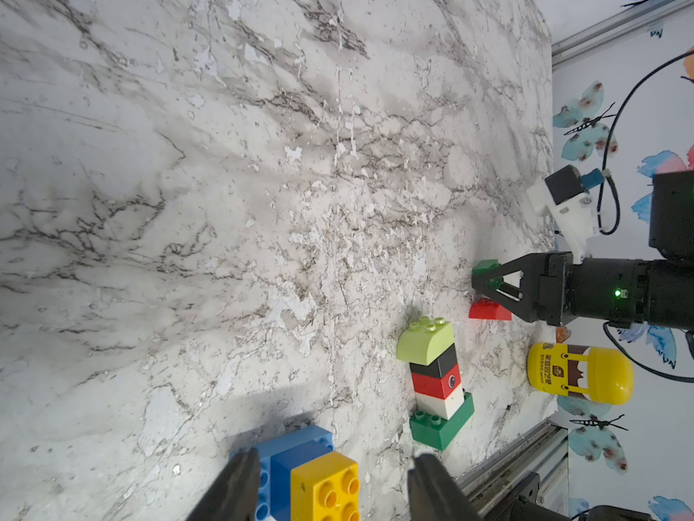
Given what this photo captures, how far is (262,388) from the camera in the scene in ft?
0.669

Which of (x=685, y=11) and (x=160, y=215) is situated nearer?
(x=160, y=215)

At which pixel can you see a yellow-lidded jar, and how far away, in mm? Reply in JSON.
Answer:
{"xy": [581, 373], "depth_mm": 479}

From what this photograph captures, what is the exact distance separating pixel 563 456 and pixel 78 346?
79.6cm

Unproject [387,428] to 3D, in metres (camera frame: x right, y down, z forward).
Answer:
(0.034, 0.137, 0.286)

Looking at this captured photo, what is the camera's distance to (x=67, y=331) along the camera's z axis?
5.45 inches

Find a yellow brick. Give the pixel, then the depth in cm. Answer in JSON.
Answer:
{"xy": [324, 498], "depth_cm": 15.4}

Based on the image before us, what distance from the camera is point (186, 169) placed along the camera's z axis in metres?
0.180

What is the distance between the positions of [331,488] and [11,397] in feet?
0.465

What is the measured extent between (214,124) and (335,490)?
19.5cm

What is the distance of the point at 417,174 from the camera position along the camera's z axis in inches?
13.49

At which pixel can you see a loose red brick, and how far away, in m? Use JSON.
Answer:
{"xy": [489, 310], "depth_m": 0.395}

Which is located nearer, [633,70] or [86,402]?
[86,402]

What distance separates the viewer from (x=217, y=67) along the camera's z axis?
196mm

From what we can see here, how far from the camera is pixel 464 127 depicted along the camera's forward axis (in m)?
0.425

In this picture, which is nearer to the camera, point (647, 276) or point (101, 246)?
point (101, 246)

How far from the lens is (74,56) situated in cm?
14.8

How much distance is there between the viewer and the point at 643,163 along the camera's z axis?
25.80 inches

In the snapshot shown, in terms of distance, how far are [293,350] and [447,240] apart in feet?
0.745

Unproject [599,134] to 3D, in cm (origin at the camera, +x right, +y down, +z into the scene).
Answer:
(50.1, -23.3, 70.7)
